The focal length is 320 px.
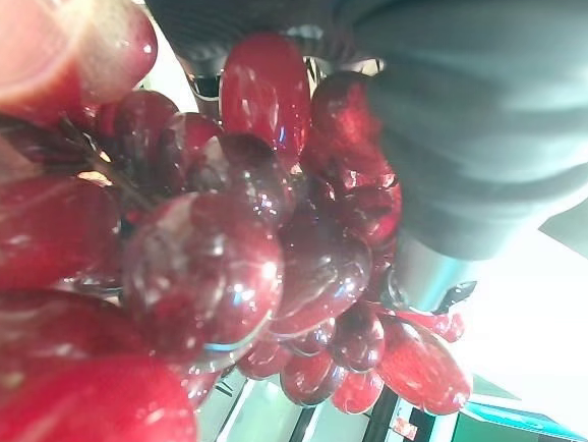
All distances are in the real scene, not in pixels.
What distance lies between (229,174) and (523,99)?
0.051 m

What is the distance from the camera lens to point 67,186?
0.223 ft

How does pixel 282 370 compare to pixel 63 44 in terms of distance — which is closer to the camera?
pixel 63 44

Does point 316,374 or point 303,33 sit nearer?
point 303,33

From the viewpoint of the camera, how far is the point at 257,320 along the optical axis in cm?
6.1

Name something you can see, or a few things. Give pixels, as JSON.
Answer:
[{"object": "glossy grapes", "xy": [223, 250]}]

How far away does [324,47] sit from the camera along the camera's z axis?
0.239ft

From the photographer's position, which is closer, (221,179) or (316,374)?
(221,179)

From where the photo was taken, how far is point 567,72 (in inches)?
1.67

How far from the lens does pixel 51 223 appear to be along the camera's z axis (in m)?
0.063

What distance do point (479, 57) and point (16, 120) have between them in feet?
0.322

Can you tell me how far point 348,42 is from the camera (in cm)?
6.4

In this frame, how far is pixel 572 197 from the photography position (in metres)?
0.052

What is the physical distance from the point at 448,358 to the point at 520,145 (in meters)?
0.075

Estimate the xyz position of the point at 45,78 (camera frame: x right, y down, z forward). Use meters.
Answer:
(-0.059, -0.033, 0.079)

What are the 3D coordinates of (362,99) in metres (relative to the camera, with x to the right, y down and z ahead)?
(0.016, -0.027, 0.074)

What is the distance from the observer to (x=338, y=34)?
0.209 feet
